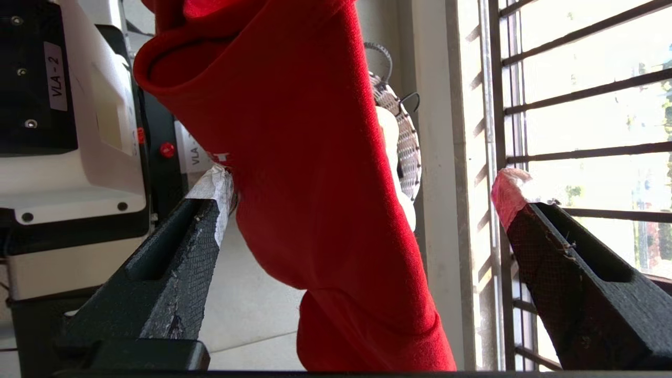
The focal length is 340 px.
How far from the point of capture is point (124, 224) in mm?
427

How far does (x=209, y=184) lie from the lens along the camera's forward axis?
104 millimetres

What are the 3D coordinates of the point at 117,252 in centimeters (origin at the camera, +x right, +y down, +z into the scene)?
(-27.4, 7.9, 41.9)

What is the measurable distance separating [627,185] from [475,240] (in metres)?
0.353

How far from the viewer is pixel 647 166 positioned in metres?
0.659

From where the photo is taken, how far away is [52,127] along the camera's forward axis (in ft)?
0.666

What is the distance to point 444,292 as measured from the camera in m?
1.036

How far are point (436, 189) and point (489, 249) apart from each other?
8.97 inches

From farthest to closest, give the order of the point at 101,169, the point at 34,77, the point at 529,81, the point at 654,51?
the point at 529,81 → the point at 654,51 → the point at 101,169 → the point at 34,77

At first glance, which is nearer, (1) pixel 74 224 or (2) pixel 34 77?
(2) pixel 34 77

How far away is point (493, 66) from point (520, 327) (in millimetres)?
707

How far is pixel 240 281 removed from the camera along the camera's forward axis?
0.943m

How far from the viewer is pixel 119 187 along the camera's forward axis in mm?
324

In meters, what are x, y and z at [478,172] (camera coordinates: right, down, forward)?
(0.380, -0.045, 0.931)

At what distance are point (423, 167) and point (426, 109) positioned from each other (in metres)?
0.179

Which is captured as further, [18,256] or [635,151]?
[635,151]

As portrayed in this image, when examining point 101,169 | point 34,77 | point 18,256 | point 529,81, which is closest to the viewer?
point 34,77

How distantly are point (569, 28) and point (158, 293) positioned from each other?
3.190 ft

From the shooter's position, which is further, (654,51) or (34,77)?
(654,51)

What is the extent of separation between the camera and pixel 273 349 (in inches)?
38.53

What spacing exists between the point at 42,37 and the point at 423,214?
40.19 inches

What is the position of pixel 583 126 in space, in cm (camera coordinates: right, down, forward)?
(54.8, -14.0, 75.8)

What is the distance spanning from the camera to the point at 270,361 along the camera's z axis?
0.976 meters
